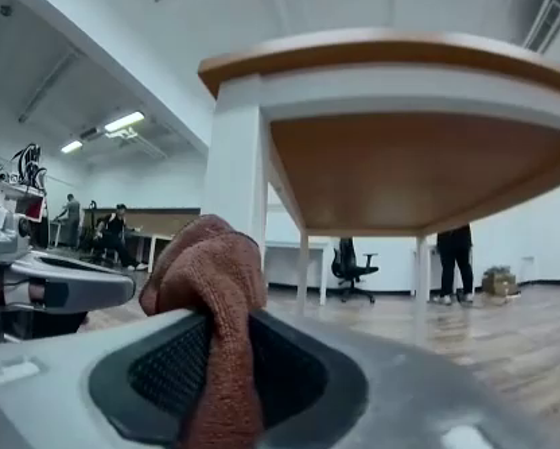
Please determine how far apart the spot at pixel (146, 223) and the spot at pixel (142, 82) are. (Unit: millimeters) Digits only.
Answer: 3491
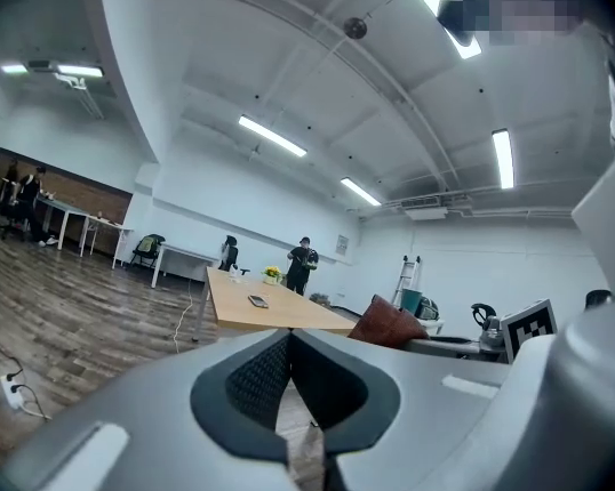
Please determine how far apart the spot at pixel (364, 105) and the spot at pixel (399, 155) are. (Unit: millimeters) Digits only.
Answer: 1269
